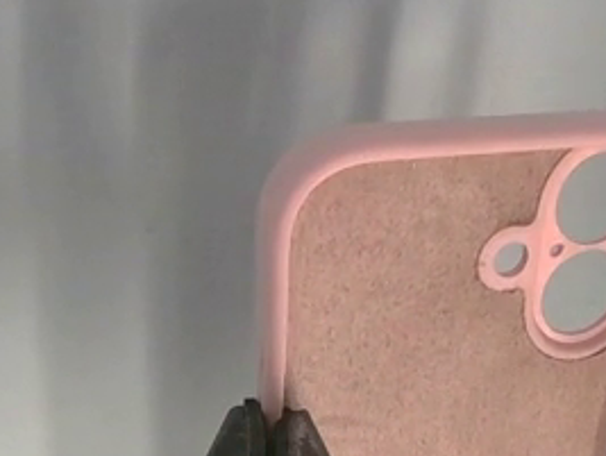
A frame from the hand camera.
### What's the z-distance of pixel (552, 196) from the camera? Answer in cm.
15.1 cm

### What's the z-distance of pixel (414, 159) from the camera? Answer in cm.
14.0 cm

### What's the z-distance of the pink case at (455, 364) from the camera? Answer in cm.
15.8 cm

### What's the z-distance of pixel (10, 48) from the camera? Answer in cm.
15.5 cm

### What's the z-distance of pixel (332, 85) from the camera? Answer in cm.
18.7 cm

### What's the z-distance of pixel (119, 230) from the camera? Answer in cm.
17.8 cm

